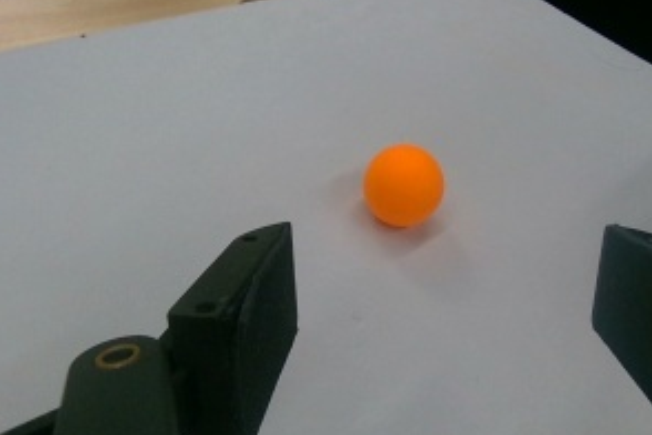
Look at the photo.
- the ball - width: 4.0 cm.
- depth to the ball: 22.6 cm.
